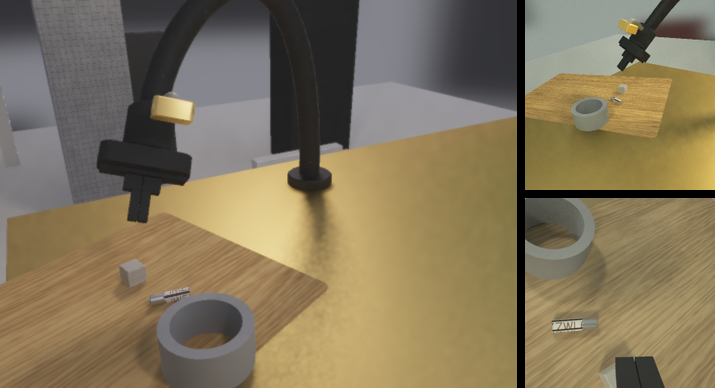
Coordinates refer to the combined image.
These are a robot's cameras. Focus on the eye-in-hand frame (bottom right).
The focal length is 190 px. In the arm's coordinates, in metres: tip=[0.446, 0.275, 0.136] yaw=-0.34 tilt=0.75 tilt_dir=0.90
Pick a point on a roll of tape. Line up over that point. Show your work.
Roll of tape: pixel (551, 213)
Going straight down, the gripper lands at: (598, 364)
Offset right in the picture ≈ -0.066 m
Offset up in the picture ≈ 0.190 m
Picture right, in the arm's axes = (cos(yaw), sin(yaw)) = (cos(-0.34), sin(-0.34)) = (0.943, -0.333)
Picture up, in the arm's axes = (-sin(yaw), cos(yaw)) = (0.333, 0.943)
Move = offset right × picture right + offset up × picture up = -0.066 × (0.943, -0.333) + 0.190 × (0.333, 0.943) = (0.001, 0.201) m
New position = tip + move = (0.446, 0.275) + (0.001, 0.201) = (0.447, 0.476) m
Length of the move = √(0.001² + 0.201²) = 0.201 m
Lined up to begin with (within 0.02 m)? 0.201 ≥ 0.02, so no
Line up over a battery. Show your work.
Battery: pixel (573, 324)
Going straight down, the gripper lands at: (598, 364)
Offset right in the picture ≈ -0.031 m
Offset up in the picture ≈ 0.042 m
Picture right, in the arm's axes = (cos(yaw), sin(yaw)) = (cos(-0.34), sin(-0.34)) = (0.943, -0.333)
Picture up, in the arm's axes = (-sin(yaw), cos(yaw)) = (0.333, 0.943)
Move = offset right × picture right + offset up × picture up = -0.031 × (0.943, -0.333) + 0.042 × (0.333, 0.943) = (-0.015, 0.050) m
New position = tip + move = (0.446, 0.275) + (-0.015, 0.050) = (0.431, 0.325) m
Length of the move = √((-0.015)² + 0.050²) = 0.052 m
Lined up to begin with (within 0.02 m)? 0.052 ≥ 0.02, so no
